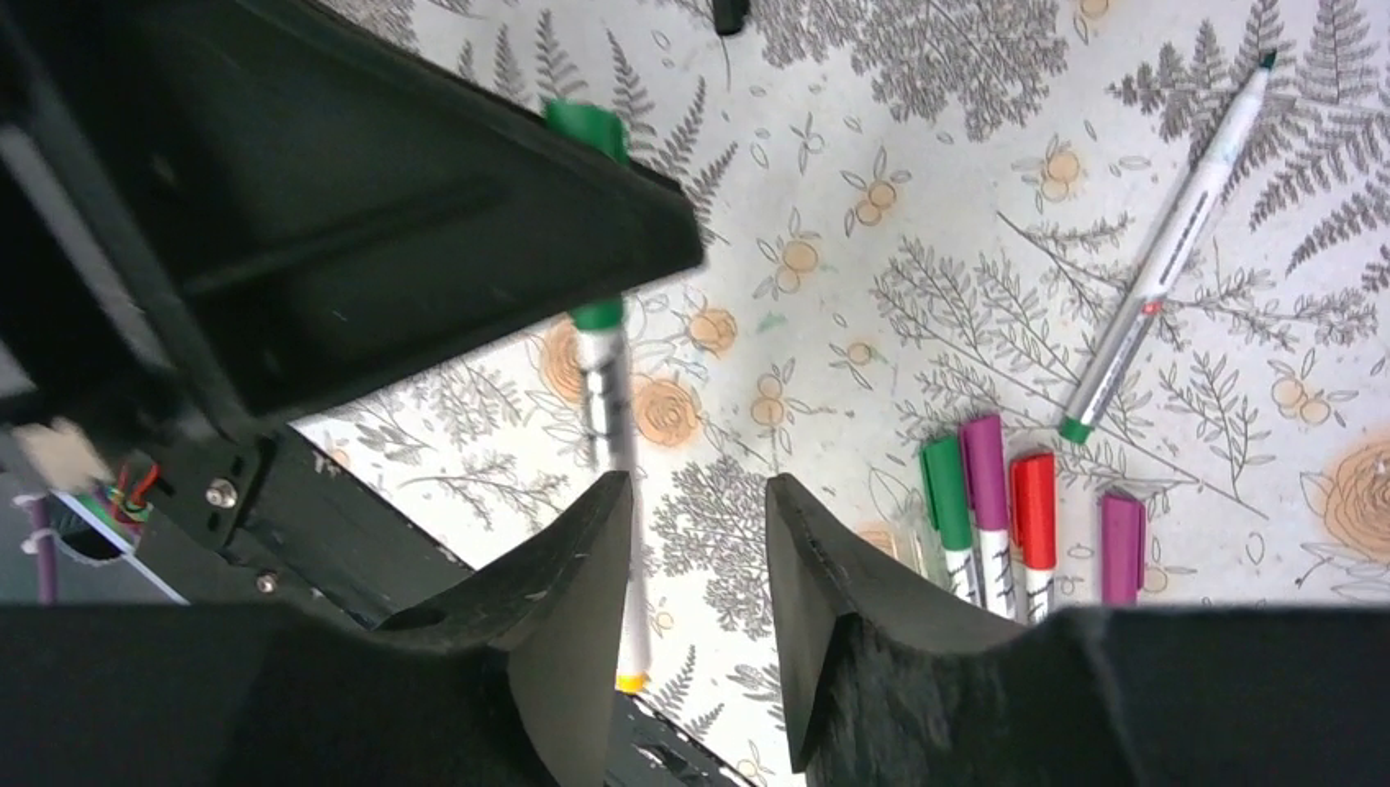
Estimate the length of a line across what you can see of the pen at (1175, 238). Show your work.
True size ~ 13.5 cm
Edge pixels: (1069, 440), (1274, 53)
Apparent size = sqrt((1274 - 1069)**2 + (440 - 53)**2) = 438 px
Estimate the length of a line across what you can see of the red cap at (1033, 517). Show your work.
True size ~ 4.1 cm
Edge pixels: (1032, 456), (1034, 568)
Apparent size = sqrt((1034 - 1032)**2 + (568 - 456)**2) = 112 px
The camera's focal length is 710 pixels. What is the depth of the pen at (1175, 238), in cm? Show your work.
Depth = focal length * true size / apparent size = 710 * 13.5 / 438 = 21.9 cm
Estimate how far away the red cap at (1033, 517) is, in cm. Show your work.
Depth = focal length * true size / apparent size = 710 * 4.1 / 112 = 26.0 cm
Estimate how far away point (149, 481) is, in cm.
35.5
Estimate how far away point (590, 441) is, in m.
0.149
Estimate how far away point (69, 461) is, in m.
0.086
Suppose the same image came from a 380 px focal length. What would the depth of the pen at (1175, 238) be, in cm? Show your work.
Depth = focal length * true size / apparent size = 380 * 13.5 / 438 = 11.7 cm
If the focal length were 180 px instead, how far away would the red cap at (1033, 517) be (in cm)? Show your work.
Depth = focal length * true size / apparent size = 180 * 4.1 / 112 = 6.6 cm
